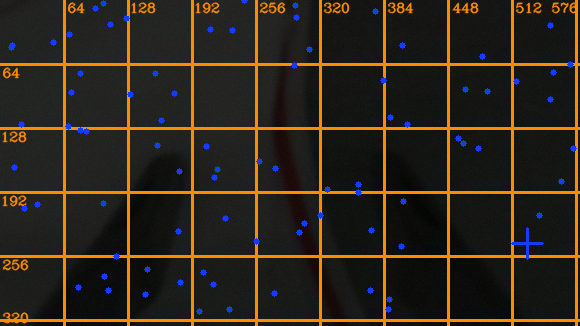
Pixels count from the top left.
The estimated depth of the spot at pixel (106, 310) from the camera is seventy-one millimetres.
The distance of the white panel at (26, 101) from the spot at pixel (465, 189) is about one hundred two millimetres.
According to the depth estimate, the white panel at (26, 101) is one hundred two millimetres from the camera.
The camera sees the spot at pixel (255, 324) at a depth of one hundred twelve millimetres.
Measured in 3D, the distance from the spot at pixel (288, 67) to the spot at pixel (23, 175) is sixty-six millimetres.
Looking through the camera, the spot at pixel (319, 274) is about one hundred twelve millimetres away.
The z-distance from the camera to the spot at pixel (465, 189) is one hundred thirteen millimetres.
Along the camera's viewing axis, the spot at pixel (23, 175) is one hundred seven millimetres out.
